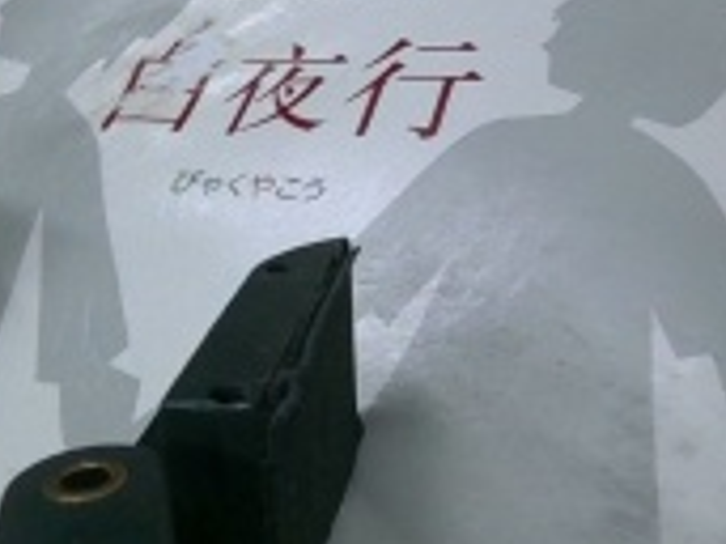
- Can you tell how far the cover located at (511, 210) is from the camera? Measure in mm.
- about 118 mm
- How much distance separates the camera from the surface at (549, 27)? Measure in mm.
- about 144 mm
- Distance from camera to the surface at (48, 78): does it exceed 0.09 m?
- yes
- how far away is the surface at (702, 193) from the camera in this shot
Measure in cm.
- about 10.7 cm
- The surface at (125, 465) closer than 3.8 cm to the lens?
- no
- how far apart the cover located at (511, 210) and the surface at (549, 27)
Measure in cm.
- about 4.2 cm
